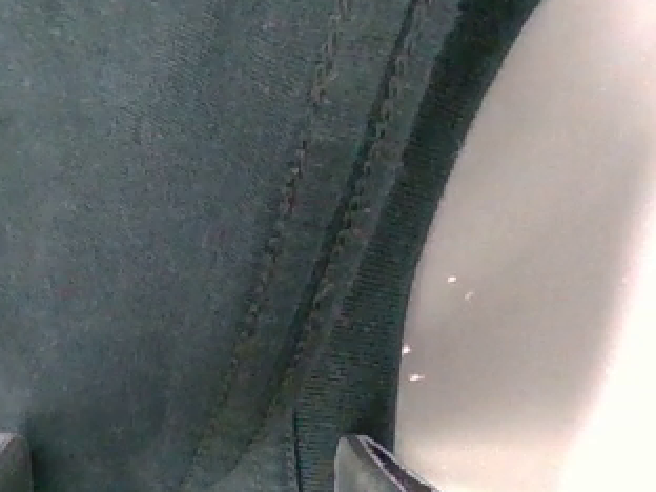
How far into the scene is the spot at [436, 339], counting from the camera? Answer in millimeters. 141 mm or so.
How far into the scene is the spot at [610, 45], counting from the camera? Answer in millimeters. 123 mm or so.
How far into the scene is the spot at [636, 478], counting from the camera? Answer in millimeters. 138 mm or so.
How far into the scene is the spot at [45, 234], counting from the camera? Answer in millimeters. 153 mm or so.
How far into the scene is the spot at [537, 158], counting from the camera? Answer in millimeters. 129 mm or so.
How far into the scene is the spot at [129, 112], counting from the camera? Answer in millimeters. 142 mm or so.
